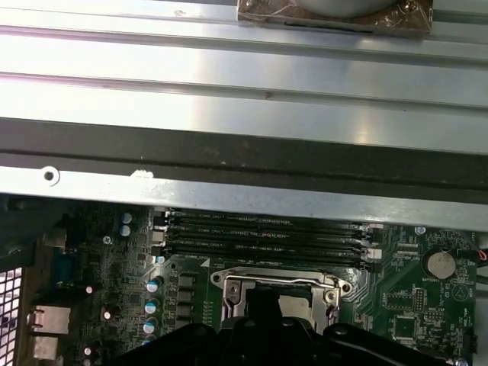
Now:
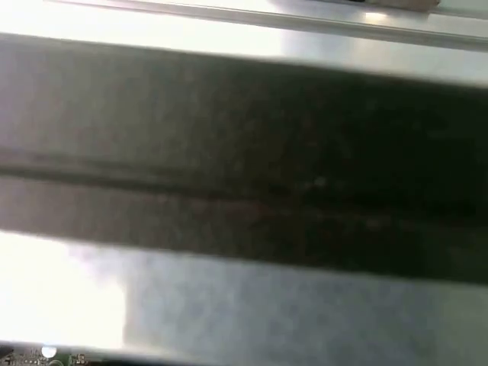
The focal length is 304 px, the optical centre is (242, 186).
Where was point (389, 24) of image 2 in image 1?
[390, 50]
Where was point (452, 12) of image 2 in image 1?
[441, 38]
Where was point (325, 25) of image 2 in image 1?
[337, 52]
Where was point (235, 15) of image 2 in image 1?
[263, 47]
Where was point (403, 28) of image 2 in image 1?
[401, 52]
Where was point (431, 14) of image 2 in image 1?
[424, 41]
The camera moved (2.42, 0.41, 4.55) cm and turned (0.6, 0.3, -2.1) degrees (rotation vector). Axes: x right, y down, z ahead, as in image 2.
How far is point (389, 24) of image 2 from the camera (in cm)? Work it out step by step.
Same point in image 1: (390, 50)
Lens distortion: small
Corrected for the turn = (390, 50) rotated by (-0.6, -0.3, 2.1) degrees = (392, 60)
Shift in y = 60 − 24 = 36 px
Pixels from centre = 60 − 186 = -126 px
Depth = (focal length × move down − pixels from centre × move ahead) / shift = (304 × 0.41 − (-126) × 4.55) / 36 = (124.64 − (-573.3)) / 36 = 697.94 / 36 = 19.4 cm
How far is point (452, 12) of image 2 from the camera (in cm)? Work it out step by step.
Same point in image 1: (441, 38)
Lens distortion: small
Corrected for the turn = (441, 38) rotated by (-0.6, -0.3, 2.1) degrees = (443, 50)
Shift in y = 50 − 12 = 38 px
Pixels from centre = 50 − 186 = -136 px
Depth = (focal length × move down − pixels from centre × move ahead) / shift = (304 × 0.41 − (-136) × 4.55) / 38 = (124.64 − (-618.8)) / 38 = 743.44 / 38 = 19.6 cm
